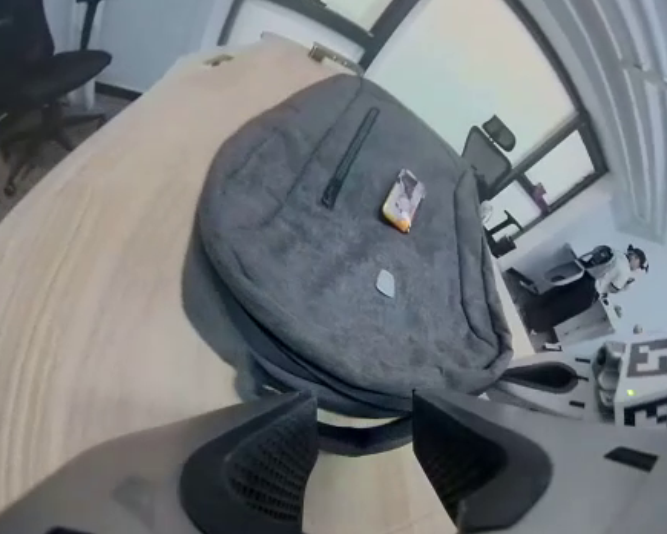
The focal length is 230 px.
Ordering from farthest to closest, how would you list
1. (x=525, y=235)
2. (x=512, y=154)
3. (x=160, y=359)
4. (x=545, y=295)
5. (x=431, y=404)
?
1. (x=525, y=235)
2. (x=545, y=295)
3. (x=512, y=154)
4. (x=160, y=359)
5. (x=431, y=404)

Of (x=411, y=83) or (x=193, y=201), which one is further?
(x=411, y=83)

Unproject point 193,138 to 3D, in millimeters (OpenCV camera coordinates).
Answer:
(-155, -140, 222)

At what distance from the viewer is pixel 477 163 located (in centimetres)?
143.6

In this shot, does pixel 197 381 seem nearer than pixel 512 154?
Yes

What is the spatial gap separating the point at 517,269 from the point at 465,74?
2324 millimetres

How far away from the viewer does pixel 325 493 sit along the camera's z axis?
11.4 centimetres

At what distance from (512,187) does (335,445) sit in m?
2.541

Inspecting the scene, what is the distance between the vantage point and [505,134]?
53.75 inches

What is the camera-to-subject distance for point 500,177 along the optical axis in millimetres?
1499

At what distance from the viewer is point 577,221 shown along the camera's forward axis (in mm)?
1693

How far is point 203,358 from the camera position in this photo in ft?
0.430

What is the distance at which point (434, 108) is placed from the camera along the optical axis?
139.2 centimetres

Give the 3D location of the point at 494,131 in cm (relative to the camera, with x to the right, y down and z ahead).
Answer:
(118.1, -105.7, 137.0)

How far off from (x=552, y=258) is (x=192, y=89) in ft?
11.516

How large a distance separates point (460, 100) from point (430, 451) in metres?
1.975

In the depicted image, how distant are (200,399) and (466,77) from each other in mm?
1993

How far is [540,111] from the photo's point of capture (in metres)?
1.213

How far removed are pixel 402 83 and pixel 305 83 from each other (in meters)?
1.248

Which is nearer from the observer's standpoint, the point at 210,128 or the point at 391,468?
the point at 391,468

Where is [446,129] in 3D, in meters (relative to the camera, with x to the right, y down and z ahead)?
(0.836, -1.069, 1.504)

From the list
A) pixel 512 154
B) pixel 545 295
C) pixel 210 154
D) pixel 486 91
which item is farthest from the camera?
pixel 545 295

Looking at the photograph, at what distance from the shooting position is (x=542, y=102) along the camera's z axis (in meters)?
1.153
